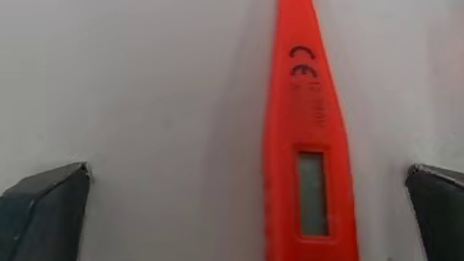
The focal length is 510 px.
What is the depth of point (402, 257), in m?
0.099
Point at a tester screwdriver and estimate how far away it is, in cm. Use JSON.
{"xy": [311, 205], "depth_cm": 9.6}
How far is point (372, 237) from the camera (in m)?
0.100
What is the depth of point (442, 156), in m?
0.107
